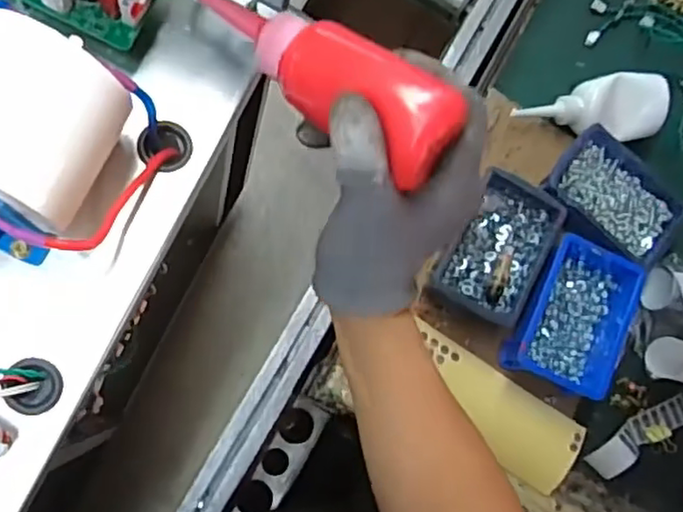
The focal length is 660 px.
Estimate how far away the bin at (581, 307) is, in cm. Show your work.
Endpoints: (608, 250), (553, 386)
Physical size ≈ 15.1 cm
Size in the image = √((608 - 553)² + (386 - 250)²) = 147 px
Distance = focal length × physical size / size in the image = 660 × 15.1 / 147 = 67.8 cm
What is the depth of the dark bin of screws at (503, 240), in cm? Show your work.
Endpoints: (529, 184), (464, 314)
Physical size ≈ 15.0 cm
Size in the image = √((529 - 464)² + (314 - 184)²) = 145 px
Distance = focal length × physical size / size in the image = 660 × 15.0 / 145 = 68.3 cm
